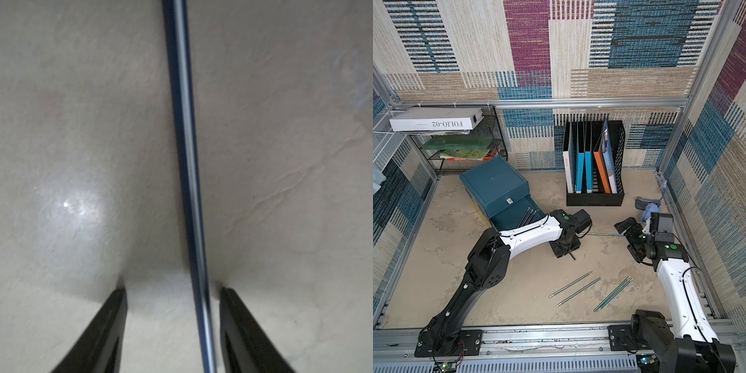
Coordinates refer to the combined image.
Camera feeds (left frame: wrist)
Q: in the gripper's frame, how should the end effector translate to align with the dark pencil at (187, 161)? Roughly 0.3cm right and 6.3cm up.
